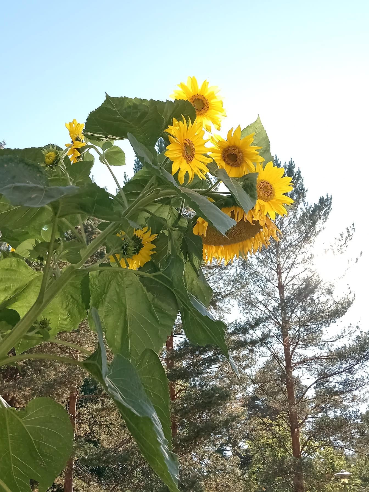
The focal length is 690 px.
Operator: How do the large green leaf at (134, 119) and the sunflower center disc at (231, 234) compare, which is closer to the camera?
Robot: large green leaf
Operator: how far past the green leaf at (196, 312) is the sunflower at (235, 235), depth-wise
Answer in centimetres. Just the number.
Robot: 28
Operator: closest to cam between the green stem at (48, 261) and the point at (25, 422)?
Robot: green stem at (48, 261)
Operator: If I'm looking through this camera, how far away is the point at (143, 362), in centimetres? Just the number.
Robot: 149
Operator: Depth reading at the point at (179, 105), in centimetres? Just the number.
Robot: 150
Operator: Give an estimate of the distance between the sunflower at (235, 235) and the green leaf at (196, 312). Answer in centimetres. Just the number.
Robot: 35
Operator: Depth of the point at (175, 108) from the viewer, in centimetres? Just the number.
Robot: 150
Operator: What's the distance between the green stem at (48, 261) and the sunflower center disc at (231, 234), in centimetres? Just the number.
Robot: 59
